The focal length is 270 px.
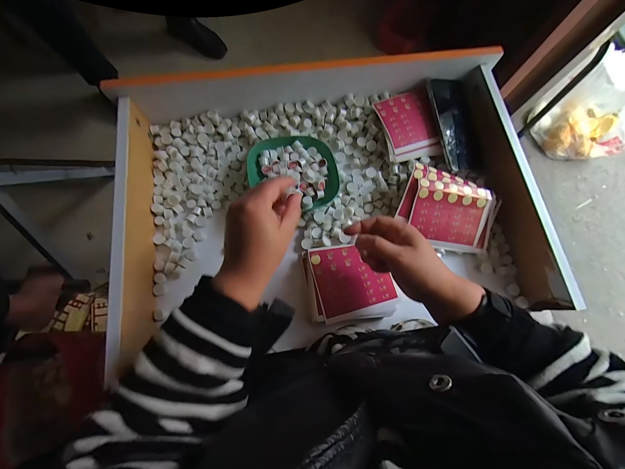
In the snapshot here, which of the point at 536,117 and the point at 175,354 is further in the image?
the point at 536,117

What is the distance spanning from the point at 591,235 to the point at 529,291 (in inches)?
39.86

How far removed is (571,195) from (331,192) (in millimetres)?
1236

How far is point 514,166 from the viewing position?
1.303ft

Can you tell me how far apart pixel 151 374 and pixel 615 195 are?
1644 millimetres

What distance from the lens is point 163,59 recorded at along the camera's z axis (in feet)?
3.604

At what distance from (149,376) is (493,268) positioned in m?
0.474

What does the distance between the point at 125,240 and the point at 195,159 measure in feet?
0.557

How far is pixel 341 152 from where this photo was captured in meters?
0.463

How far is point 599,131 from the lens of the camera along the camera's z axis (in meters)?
1.060

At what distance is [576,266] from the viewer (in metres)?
1.064

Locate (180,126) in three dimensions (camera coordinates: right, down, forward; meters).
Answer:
(-0.223, -0.182, 0.451)

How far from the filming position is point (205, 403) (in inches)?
9.59

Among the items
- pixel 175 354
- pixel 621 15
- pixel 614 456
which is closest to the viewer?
pixel 614 456

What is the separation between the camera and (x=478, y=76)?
437 millimetres

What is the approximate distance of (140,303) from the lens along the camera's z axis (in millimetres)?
359

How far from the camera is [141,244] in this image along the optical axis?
1.244 ft

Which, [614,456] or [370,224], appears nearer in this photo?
[614,456]

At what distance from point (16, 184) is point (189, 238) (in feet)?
1.846

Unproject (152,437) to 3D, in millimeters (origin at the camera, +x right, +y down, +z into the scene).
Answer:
(-130, 165, 216)

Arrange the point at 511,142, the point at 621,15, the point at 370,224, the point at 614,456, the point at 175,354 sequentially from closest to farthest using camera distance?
the point at 614,456, the point at 175,354, the point at 370,224, the point at 511,142, the point at 621,15

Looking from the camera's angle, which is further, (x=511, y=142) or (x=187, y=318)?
(x=511, y=142)

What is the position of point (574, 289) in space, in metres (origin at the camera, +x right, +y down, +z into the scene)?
(0.339, 0.071, 0.345)
